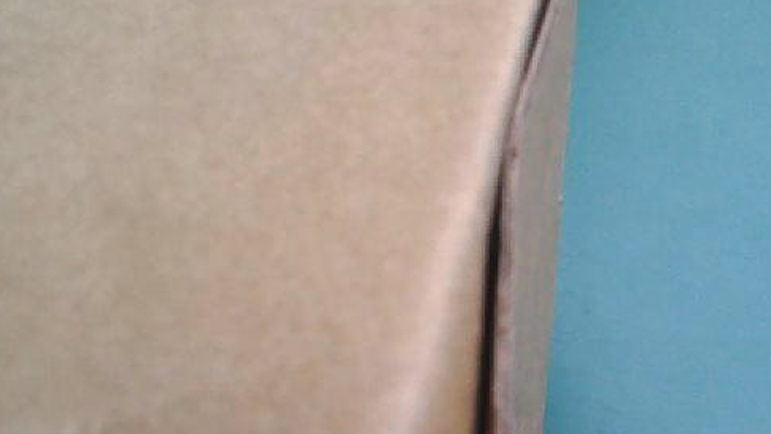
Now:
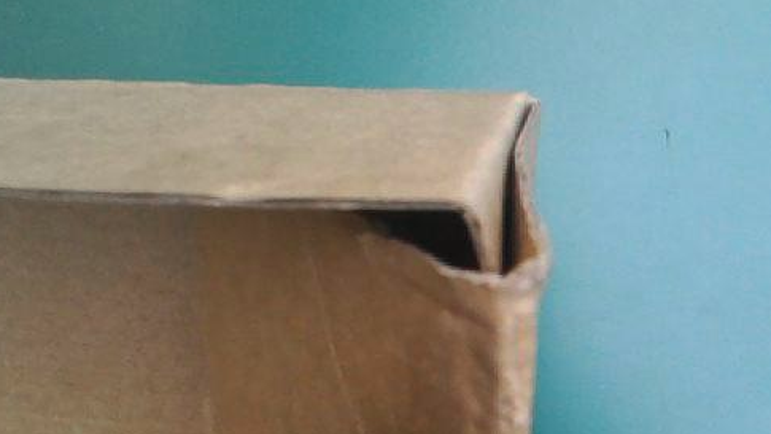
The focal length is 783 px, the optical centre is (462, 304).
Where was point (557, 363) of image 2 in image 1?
[690, 278]
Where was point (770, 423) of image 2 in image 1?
out of view
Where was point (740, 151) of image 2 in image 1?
out of view
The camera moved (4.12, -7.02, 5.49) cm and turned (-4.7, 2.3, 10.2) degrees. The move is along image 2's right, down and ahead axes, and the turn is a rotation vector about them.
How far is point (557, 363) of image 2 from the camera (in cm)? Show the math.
Same point in image 1: (690, 278)
Lens distortion: small
Corrected for the turn = (690, 278) rotated by (4.7, -2.3, -10.2) degrees = (644, 177)
Parallax in y = 177 - 363 = -186 px
Pixels from centre = 177 - 304 = -127 px
Depth = (focal length * move down - pixels from centre * move ahead) / parallax = (783 * (-7.02) - (-127) * 5.49) / (-186) = (-5496.66 - (-697.23)) / (-186) = -4799.43 / (-186) = 25.8 cm
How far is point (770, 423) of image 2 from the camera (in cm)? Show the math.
Same point in image 1: out of view, so can't triangulate
Estimated depth ~ 25.0 cm
